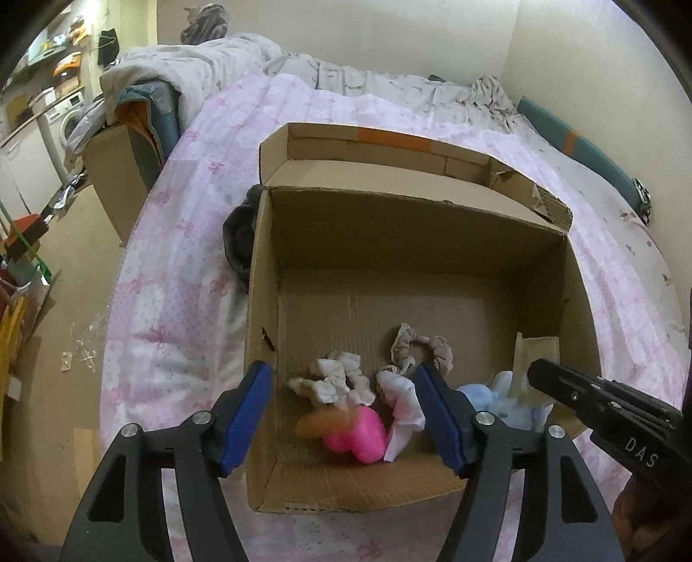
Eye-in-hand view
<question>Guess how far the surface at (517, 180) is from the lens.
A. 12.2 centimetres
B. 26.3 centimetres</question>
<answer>B.</answer>
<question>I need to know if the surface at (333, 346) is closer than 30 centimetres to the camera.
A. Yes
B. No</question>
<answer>A.</answer>
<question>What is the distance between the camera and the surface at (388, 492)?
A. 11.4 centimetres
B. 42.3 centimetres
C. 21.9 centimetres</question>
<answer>A.</answer>
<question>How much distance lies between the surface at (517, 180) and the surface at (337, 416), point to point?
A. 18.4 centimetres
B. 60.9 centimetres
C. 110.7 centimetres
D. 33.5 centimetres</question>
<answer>D.</answer>
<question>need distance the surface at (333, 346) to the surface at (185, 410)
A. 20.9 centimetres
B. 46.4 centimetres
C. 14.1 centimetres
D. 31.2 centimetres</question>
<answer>C.</answer>
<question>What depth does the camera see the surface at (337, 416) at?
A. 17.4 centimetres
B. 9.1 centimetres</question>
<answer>A.</answer>
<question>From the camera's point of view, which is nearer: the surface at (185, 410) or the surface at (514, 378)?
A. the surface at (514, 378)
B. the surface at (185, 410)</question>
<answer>A.</answer>
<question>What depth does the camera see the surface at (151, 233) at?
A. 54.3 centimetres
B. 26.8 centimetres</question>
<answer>B.</answer>
